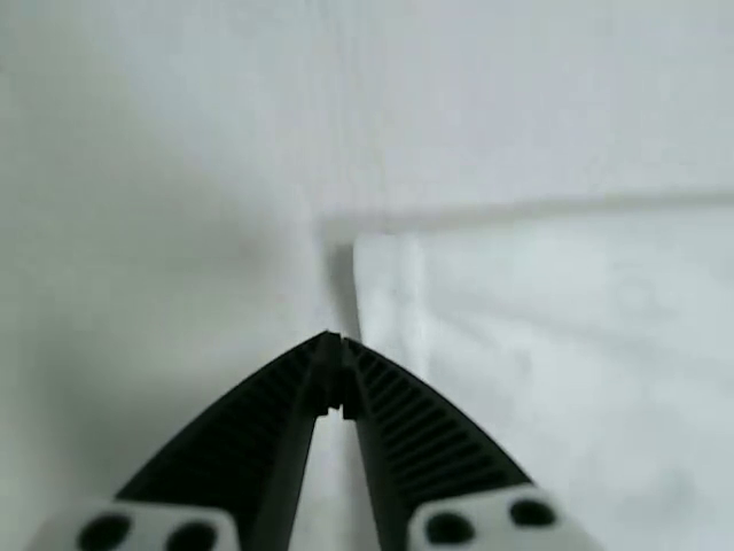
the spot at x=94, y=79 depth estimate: 6 inches
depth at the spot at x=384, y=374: 4 inches
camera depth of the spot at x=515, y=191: 6 inches
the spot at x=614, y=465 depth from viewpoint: 7 inches
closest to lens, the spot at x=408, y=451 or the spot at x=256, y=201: The spot at x=408, y=451
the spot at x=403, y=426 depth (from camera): 4 inches
